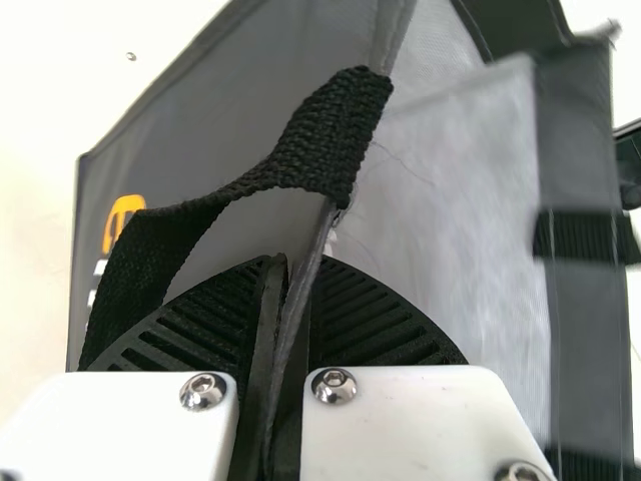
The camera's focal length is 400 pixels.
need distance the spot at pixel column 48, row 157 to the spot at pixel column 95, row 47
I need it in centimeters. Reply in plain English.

The actual distance between the spot at pixel column 48, row 157 and the spot at pixel column 95, row 47 is close to 18.9 centimeters.

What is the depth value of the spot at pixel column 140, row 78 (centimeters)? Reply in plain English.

The spot at pixel column 140, row 78 lies at roughly 57.3 centimeters from the camera.

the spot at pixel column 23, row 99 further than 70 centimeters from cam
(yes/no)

no

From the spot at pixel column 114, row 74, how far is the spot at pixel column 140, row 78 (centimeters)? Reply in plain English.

Taking depth into account, the spot at pixel column 114, row 74 and the spot at pixel column 140, row 78 are 3.5 centimeters apart.

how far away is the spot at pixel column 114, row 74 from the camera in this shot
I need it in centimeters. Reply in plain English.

The scene depth at the spot at pixel column 114, row 74 is 55.1 centimeters.

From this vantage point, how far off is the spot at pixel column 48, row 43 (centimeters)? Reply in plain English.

From the look of it, the spot at pixel column 48, row 43 is 51.2 centimeters from the camera.

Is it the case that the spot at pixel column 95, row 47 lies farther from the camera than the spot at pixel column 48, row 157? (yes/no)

yes

